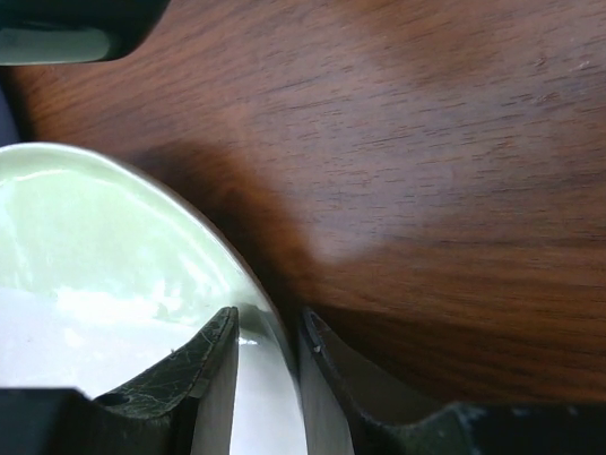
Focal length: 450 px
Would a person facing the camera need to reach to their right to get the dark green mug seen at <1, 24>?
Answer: yes
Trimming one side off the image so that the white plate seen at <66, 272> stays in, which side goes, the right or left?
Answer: right
